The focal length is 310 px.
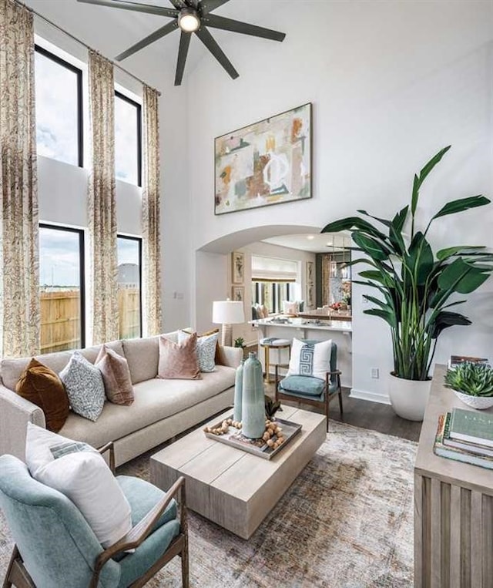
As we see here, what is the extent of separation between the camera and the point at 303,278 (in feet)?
35.3

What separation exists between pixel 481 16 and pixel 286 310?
6769mm

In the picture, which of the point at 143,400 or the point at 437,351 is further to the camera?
the point at 437,351

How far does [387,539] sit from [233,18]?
6.42 m

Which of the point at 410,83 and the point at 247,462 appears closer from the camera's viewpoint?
the point at 247,462

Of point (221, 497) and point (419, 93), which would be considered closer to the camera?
point (221, 497)

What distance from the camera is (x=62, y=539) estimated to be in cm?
100

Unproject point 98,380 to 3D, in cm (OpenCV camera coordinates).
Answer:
(-125, 73, 262)

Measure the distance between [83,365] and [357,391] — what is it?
11.0ft

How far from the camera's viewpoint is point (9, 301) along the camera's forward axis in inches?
128

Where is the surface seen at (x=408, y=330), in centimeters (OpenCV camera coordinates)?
(176, 39, 336)

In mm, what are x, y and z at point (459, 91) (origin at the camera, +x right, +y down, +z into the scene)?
(2420, -2302, 3516)

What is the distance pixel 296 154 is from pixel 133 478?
14.3 feet

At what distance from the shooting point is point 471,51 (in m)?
3.46

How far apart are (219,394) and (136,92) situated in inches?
183

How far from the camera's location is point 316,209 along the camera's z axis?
4.42 meters

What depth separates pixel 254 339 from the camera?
802 cm

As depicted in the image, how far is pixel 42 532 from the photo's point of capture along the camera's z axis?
3.23 feet

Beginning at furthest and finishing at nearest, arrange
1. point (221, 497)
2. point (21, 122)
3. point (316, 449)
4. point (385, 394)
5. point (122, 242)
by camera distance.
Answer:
point (122, 242)
point (385, 394)
point (21, 122)
point (316, 449)
point (221, 497)

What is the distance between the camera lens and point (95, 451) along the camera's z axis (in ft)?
4.53

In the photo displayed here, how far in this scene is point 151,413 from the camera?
2711mm

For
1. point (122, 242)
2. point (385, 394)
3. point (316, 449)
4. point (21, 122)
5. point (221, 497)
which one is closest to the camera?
point (221, 497)

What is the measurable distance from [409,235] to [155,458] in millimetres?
3614
